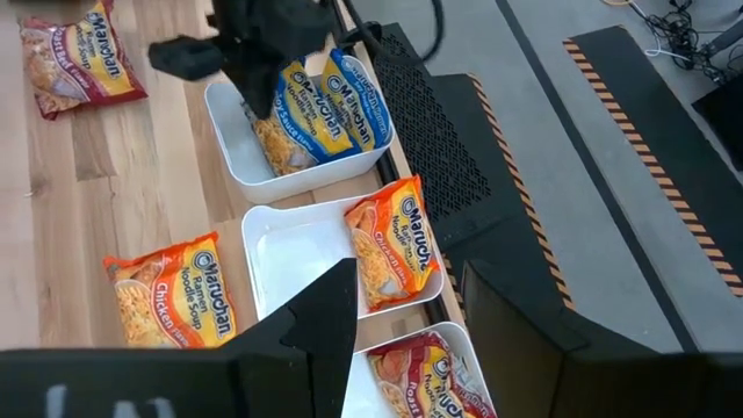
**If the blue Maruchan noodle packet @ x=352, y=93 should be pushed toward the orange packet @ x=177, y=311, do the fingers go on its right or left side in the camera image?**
right

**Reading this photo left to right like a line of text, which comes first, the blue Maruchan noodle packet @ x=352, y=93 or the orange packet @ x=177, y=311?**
the orange packet

